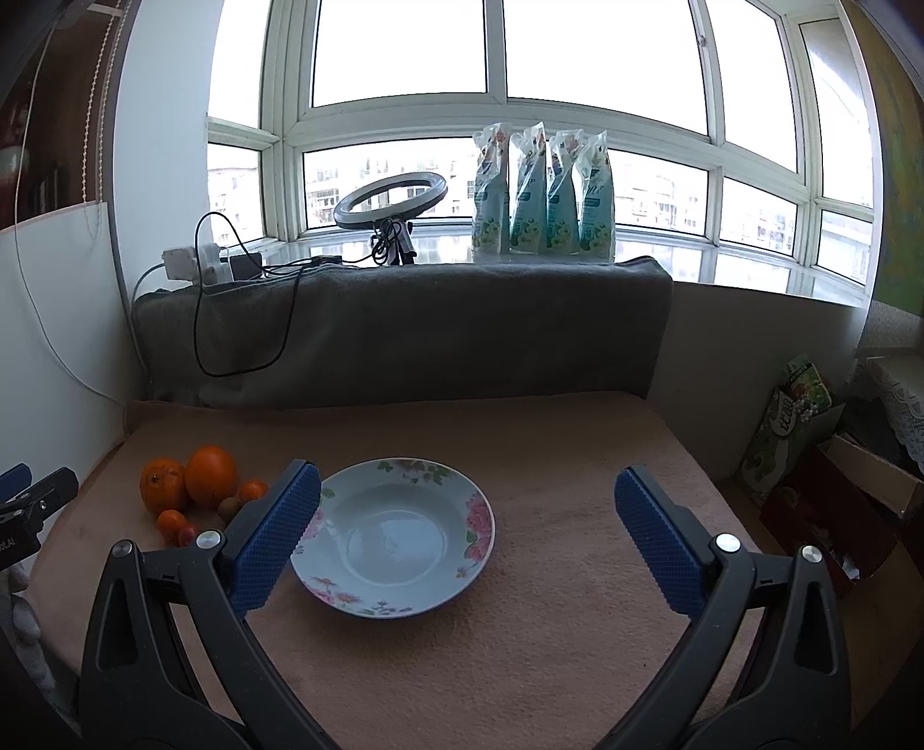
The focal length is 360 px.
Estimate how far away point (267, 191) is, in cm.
94.9
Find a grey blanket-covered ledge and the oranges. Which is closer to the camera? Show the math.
Grey blanket-covered ledge: at (404, 329), depth ≈ 41.8 cm
Oranges: at (190, 476), depth ≈ 28.9 cm
Compare the depths: 28.9 < 41.8
Closer to the camera: oranges
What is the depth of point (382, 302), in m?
0.403
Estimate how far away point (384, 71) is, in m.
0.860
